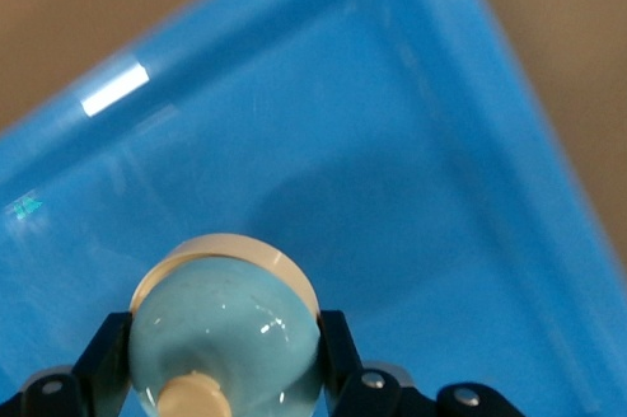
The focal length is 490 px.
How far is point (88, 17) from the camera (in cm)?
20.5
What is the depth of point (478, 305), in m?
0.199
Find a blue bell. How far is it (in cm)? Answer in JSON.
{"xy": [220, 341], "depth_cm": 12.4}
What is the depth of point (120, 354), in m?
0.139
